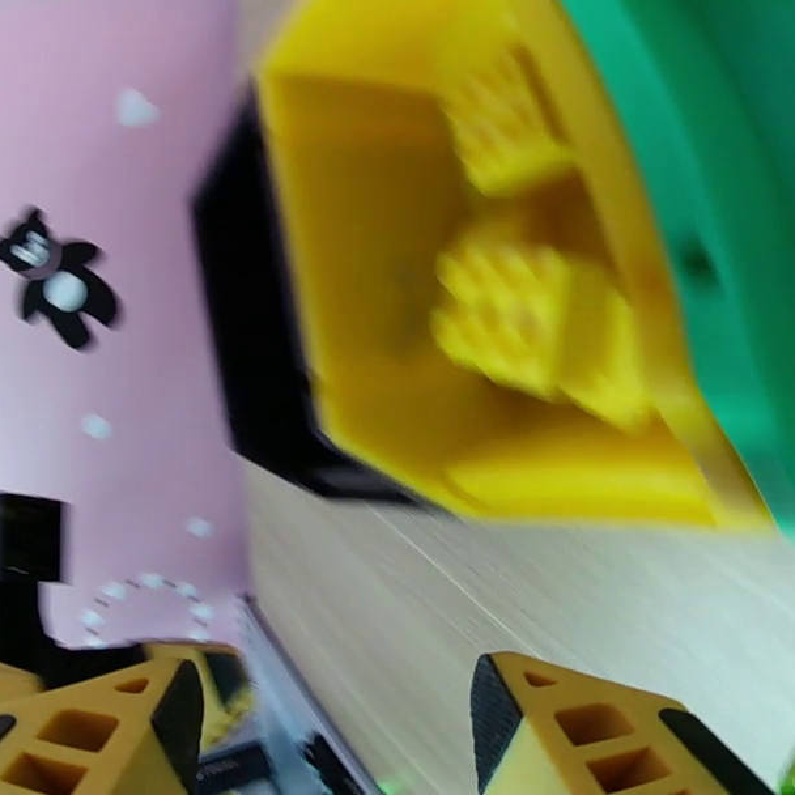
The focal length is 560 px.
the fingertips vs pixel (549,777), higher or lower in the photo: higher
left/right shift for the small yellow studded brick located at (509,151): 4.7 cm to the right
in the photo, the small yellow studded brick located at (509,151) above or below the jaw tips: above
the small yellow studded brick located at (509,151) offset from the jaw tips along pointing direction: 9.4 cm
